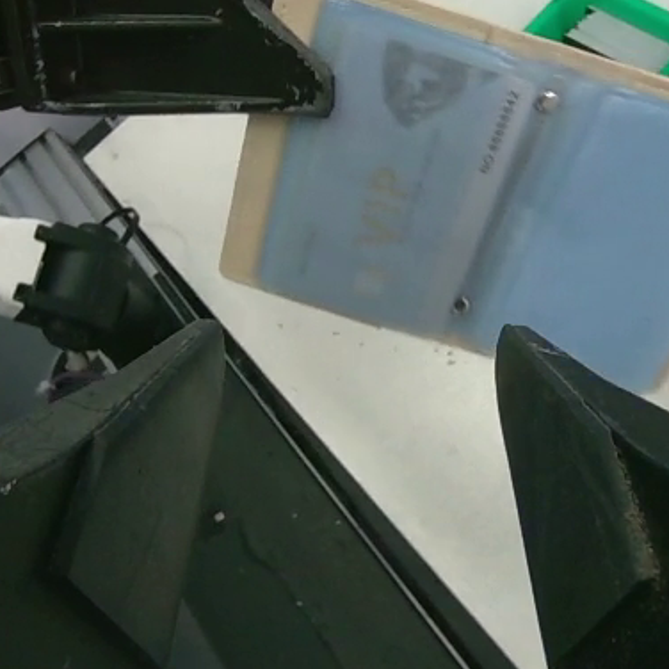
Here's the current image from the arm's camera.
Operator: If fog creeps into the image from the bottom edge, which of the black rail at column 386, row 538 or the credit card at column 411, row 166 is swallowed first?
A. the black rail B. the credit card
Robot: A
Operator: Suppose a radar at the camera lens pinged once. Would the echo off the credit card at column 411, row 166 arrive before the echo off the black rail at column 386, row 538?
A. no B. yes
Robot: B
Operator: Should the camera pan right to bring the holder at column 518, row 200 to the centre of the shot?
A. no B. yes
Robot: B
